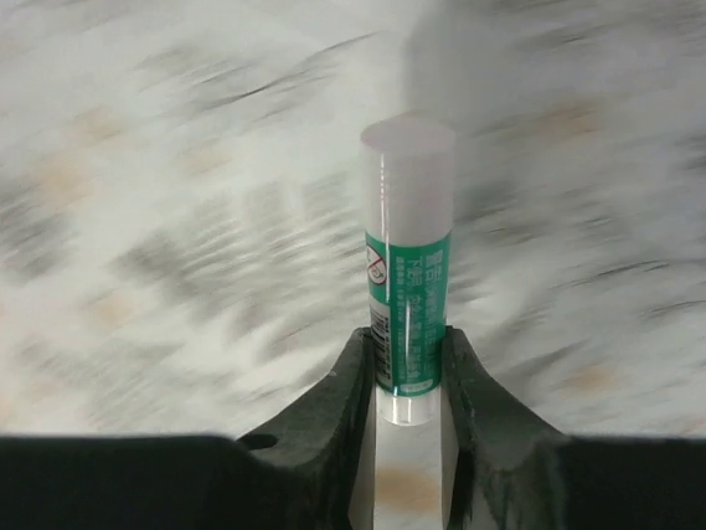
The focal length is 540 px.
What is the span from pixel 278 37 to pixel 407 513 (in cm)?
23.8

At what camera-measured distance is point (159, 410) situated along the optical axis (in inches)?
10.32

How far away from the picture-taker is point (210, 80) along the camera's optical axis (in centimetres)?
14.4

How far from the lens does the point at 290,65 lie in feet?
0.443

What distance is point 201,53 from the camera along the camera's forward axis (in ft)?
0.457

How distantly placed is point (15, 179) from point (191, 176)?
0.063m

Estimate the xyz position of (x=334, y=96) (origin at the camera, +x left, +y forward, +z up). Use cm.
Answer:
(0.4, 13.7, 4.2)

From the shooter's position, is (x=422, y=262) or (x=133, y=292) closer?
(x=422, y=262)

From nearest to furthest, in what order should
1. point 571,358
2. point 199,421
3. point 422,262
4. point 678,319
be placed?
point 422,262, point 678,319, point 571,358, point 199,421

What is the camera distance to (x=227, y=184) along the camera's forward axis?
164 millimetres

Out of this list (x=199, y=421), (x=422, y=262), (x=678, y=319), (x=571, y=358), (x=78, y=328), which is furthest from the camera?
(x=199, y=421)

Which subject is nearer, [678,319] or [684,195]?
[684,195]

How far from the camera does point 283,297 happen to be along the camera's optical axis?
190mm

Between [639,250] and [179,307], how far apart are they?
16.0cm

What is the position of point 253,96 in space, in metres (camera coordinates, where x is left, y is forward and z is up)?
(0.025, 0.143, 0.044)

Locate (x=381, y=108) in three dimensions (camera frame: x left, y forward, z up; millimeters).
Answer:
(-8, 136, 39)

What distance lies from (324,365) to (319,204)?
0.075 metres

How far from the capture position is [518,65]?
120 mm

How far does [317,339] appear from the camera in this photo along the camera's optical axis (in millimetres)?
201

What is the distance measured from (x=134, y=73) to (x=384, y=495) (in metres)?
0.218

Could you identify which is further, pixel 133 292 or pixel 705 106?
pixel 133 292

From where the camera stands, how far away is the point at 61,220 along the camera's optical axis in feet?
0.630
